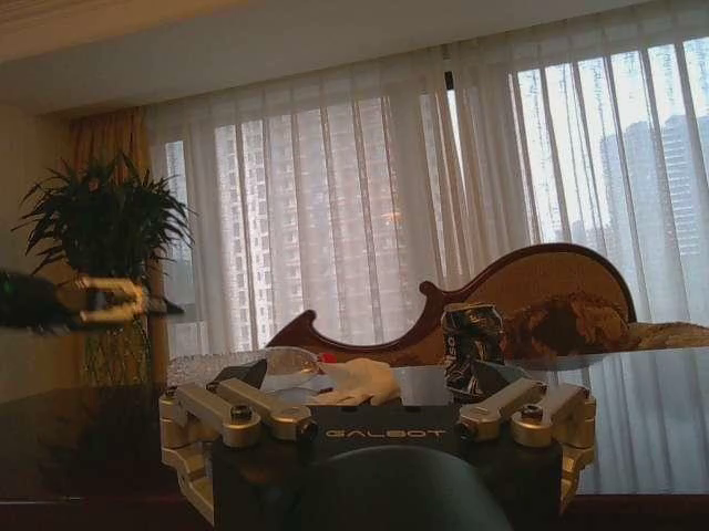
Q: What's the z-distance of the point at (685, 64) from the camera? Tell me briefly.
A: Depth: 2.33 meters.
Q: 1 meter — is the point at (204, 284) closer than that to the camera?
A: No
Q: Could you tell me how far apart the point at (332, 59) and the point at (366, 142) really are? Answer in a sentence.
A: My estimate is 0.50 meters.
